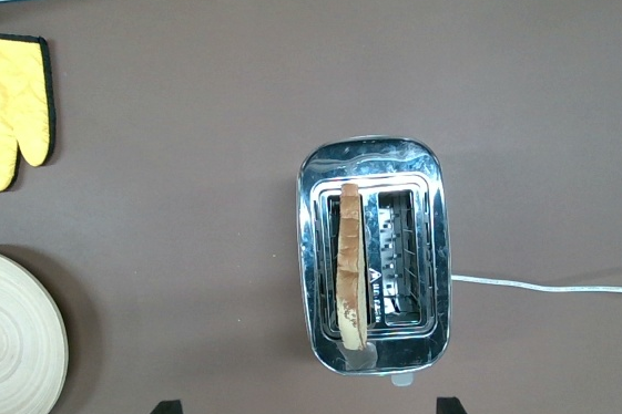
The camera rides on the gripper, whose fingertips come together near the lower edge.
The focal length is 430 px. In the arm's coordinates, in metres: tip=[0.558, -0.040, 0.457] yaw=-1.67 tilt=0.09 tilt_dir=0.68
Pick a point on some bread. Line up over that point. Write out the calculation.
Bread: pixel (352, 309)
Going straight down, the gripper lands at: (337, 309)
Offset right in the image ≈ 0.012 m
Offset up in the image ≈ 0.000 m
Image right, in the arm's axes = (cos(yaw), sin(yaw)) = (cos(-1.67), sin(-1.67)) = (-0.099, -0.995)
Image up, in the arm's axes = (-sin(yaw), cos(yaw)) = (0.995, -0.099)
Move = offset right · image right + offset up · image up = 0.012 · (-0.099, -0.995) + 0.000 · (0.995, -0.099) = (-0.001, -0.012) m
Goal = tip + move = (0.558, -0.040) + (-0.001, -0.012) = (0.557, -0.052) m
Distance to move = √((-0.001)² + (-0.012)²) = 0.012 m
Lined up before the move (within 0.02 m)? 0.012 < 0.02, so yes
